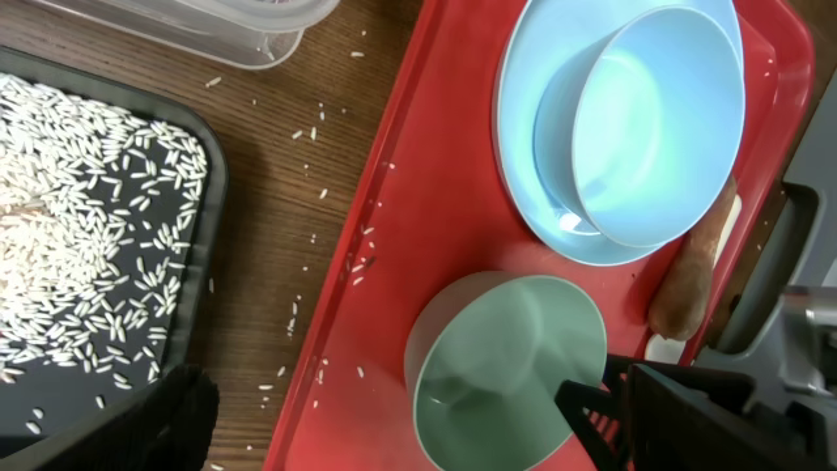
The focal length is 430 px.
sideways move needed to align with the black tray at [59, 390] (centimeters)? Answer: left: 15.9
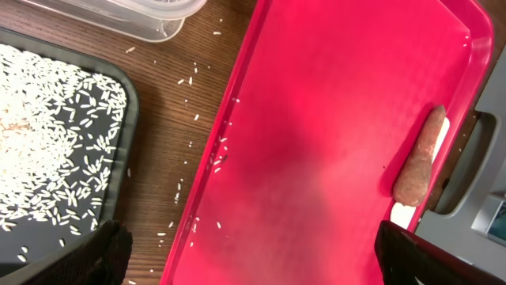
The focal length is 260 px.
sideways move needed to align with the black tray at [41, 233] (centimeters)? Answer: left: 15.6
